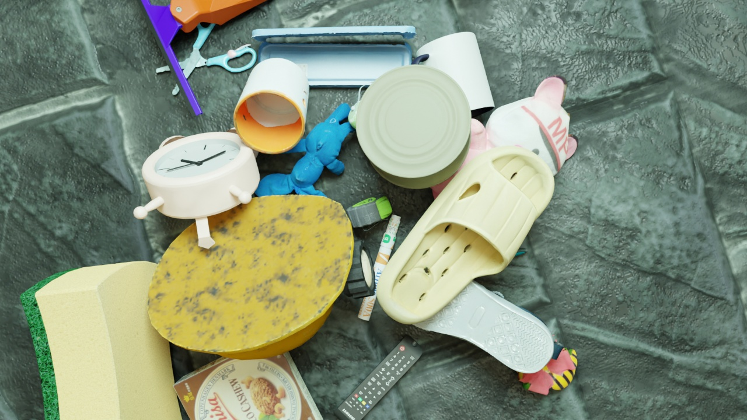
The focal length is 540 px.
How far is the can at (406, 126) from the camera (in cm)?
60.5
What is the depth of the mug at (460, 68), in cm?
68.5
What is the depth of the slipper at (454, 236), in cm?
61.3
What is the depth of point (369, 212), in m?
0.68
